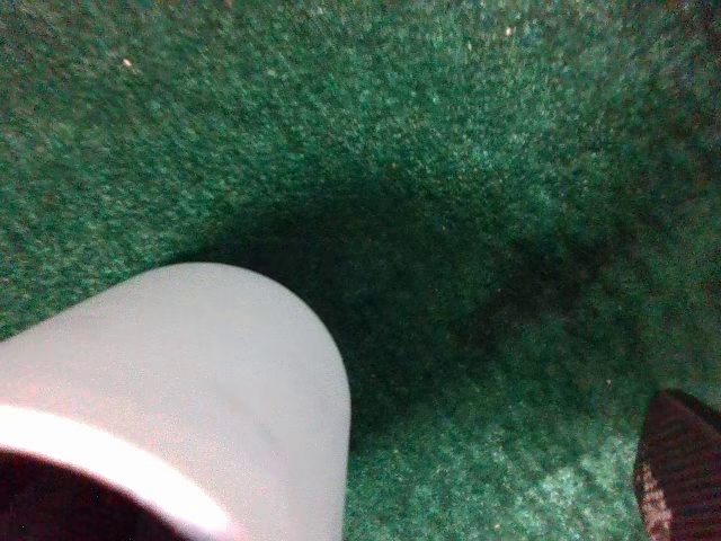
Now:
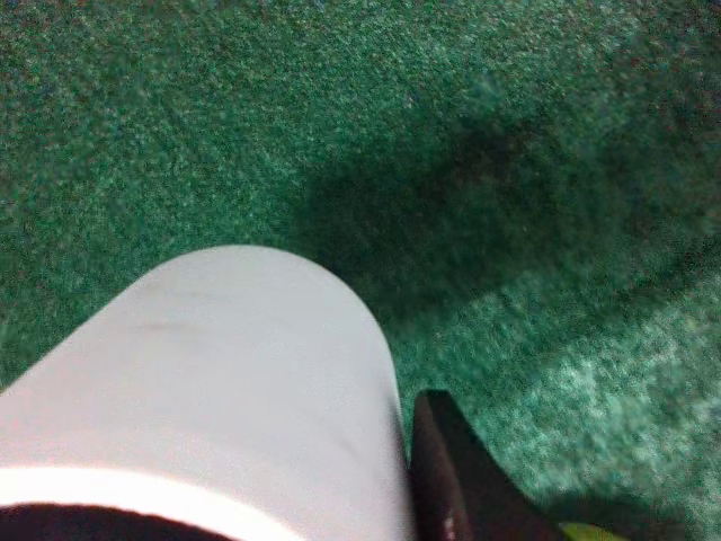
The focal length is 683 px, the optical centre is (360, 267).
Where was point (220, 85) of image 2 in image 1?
[194, 211]
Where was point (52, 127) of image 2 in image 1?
out of view
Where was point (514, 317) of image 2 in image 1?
[597, 495]
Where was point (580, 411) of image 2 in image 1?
out of view
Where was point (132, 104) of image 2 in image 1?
[82, 240]
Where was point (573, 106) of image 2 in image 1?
[664, 218]
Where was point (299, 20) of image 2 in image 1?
[294, 126]
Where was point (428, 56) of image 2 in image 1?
[465, 163]
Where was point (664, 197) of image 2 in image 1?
out of view
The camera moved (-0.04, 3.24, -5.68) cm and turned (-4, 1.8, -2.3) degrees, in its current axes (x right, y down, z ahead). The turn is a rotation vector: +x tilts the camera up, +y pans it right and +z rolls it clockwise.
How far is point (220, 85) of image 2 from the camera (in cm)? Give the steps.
In image 1: (194, 211)
Lens distortion: small
Corrected for the turn = (194, 211) rotated by (4, -1.8, 2.3) degrees = (173, 155)
Shift in y = 155 - 85 = 70 px
Pixels from centre = 155 - 267 = -112 px
Depth = (focal length × move down - pixels from centre × move ahead) / shift = (683 × 3.24 - (-112) × (-5.68)) / 70 = (2212.92 - 636.16) / 70 = 1576.76 / 70 = 22.5 cm
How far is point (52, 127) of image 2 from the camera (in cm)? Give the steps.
In image 1: out of view, so can't triangulate
Estimated depth ≈ 23.4 cm
